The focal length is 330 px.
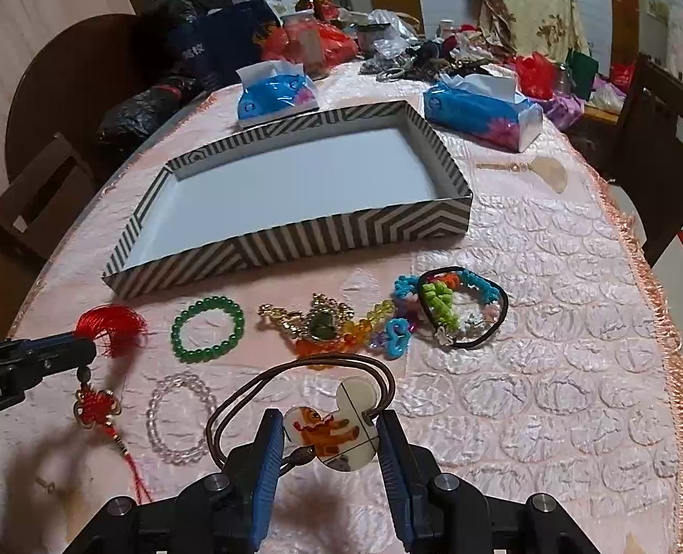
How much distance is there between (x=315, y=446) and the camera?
10.8 cm

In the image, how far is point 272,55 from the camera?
0.68 meters

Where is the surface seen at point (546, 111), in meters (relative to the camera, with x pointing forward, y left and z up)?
(1.270, -1.016, 0.879)

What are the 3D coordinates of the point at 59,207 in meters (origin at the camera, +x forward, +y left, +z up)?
(0.694, 0.810, 0.254)

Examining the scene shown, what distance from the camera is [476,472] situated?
0.457ft

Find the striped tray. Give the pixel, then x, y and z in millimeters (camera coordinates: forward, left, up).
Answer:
[267,253], at (254, 57, 19)

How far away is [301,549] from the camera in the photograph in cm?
12.6

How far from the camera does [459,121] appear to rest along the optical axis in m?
0.36

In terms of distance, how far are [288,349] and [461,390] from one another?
11.2cm

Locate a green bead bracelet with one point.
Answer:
(207,328)

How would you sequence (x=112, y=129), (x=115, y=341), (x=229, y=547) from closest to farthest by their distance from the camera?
(x=229, y=547) → (x=115, y=341) → (x=112, y=129)

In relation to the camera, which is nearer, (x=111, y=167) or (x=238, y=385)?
(x=238, y=385)

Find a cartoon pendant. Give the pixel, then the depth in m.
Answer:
[334,427], 0.110 m

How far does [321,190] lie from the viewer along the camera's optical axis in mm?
320

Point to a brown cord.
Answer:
(267, 379)

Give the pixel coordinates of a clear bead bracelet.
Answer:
[182,416]

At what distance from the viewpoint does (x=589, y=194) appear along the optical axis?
267 mm

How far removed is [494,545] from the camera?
0.179 feet

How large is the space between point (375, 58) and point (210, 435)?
74.1 centimetres

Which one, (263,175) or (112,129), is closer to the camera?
(263,175)

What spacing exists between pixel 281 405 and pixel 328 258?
4.71 inches

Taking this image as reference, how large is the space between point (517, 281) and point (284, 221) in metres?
0.20
